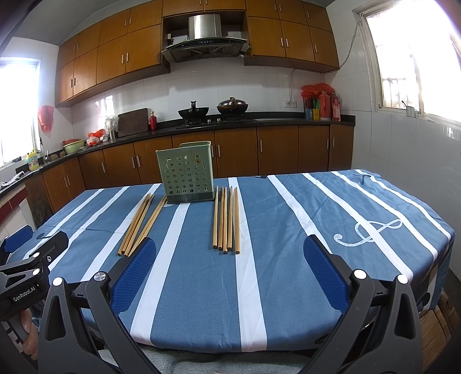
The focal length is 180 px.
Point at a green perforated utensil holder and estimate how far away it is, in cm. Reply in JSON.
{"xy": [187, 174], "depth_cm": 42.9}
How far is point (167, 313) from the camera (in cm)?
17.1
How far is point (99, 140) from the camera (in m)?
1.784
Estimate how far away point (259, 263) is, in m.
0.250
